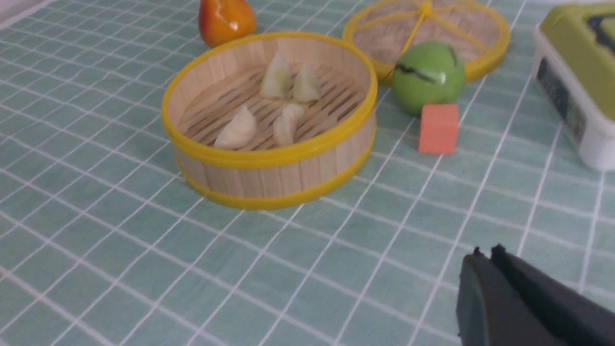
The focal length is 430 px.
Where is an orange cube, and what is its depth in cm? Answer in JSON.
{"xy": [440, 114], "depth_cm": 44.3}
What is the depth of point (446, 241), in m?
0.376
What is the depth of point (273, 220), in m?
0.412
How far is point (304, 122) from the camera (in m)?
0.472
